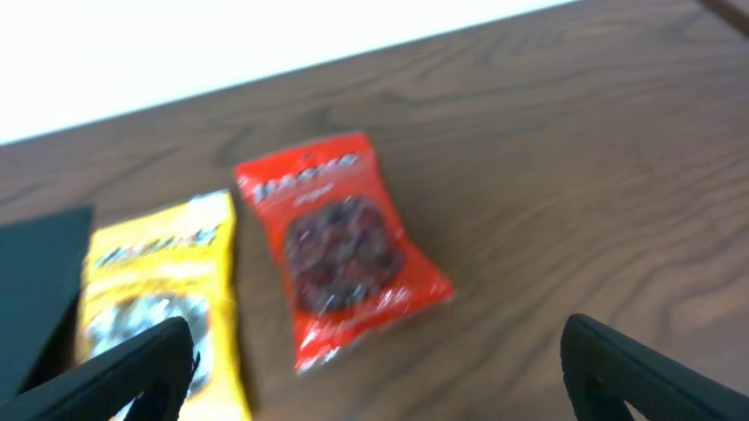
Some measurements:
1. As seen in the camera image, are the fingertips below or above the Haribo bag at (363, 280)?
Below.
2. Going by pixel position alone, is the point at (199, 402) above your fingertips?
No.
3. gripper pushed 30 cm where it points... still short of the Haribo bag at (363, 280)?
No.
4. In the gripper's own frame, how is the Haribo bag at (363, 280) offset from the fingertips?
Left: 0.6 cm, then down: 7.7 cm, then forward: 13.8 cm.
